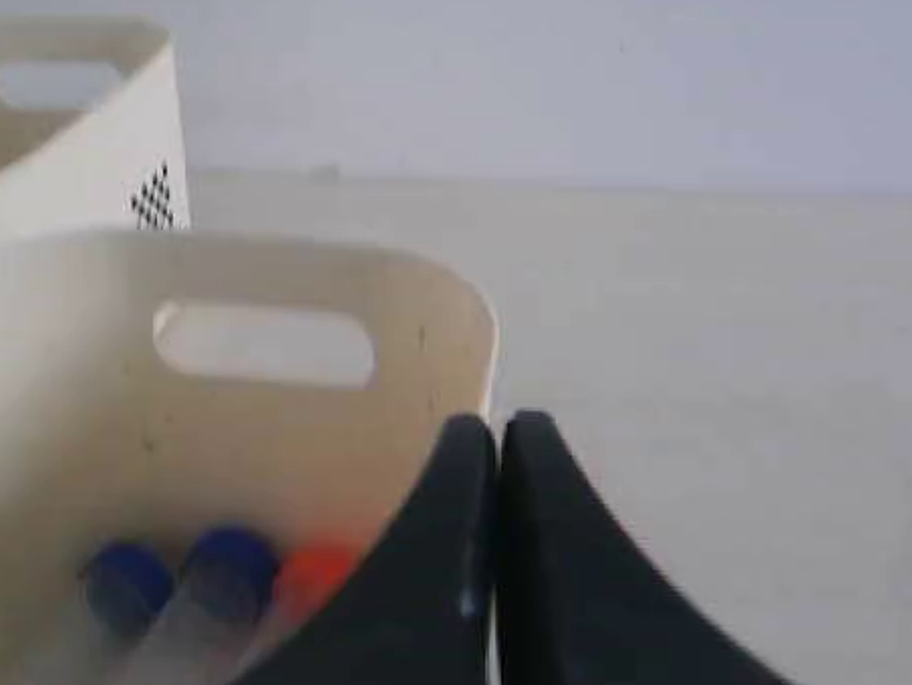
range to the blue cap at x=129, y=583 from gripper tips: 29.5cm.
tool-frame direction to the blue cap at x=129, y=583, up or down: Down.
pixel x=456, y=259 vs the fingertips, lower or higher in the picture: Higher.
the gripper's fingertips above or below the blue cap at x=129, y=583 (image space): Above.
